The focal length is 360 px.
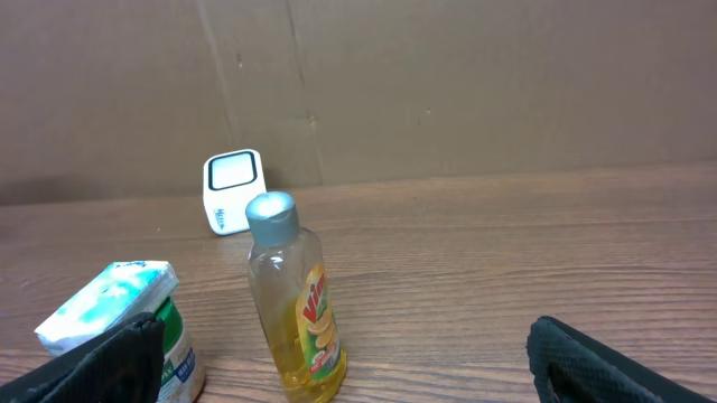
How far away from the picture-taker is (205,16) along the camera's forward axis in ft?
1.84

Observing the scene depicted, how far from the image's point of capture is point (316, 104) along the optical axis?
59.6cm

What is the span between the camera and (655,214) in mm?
431

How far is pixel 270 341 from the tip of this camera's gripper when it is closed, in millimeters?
181

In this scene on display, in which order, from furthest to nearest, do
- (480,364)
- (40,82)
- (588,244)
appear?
(40,82) → (588,244) → (480,364)

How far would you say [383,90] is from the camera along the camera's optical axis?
56.8cm

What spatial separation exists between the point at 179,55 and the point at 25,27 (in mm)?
289

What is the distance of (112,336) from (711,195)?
24.60 inches

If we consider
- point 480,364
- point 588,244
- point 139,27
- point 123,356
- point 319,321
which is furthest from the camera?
point 139,27

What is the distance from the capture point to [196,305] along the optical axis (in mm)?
399

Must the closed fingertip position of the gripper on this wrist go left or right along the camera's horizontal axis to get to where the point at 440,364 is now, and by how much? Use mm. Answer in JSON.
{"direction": "right", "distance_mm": 69}

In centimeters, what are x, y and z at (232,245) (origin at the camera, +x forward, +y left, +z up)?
(50.4, 17.1, -6.3)

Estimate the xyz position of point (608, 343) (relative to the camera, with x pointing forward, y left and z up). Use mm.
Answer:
(285, -201, -113)

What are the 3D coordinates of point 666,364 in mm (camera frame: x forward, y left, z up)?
(263, -227, -120)

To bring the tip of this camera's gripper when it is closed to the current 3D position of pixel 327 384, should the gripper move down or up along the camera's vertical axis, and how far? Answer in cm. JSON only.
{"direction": "down", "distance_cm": 10.1}

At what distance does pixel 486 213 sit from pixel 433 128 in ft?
0.56

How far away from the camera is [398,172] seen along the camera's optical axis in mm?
626

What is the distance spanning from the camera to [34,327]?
40.4cm

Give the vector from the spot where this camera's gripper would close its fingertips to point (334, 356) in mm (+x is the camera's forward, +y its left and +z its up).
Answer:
(172, 15, -80)

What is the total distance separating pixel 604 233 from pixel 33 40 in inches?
36.83

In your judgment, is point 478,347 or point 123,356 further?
point 478,347

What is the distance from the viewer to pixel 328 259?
0.44 metres

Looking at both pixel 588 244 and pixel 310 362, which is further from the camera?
pixel 588 244

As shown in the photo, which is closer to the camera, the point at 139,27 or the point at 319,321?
the point at 319,321

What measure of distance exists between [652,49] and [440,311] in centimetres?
47.0

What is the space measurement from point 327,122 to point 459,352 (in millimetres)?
421

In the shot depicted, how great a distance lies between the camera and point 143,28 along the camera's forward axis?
0.59 meters
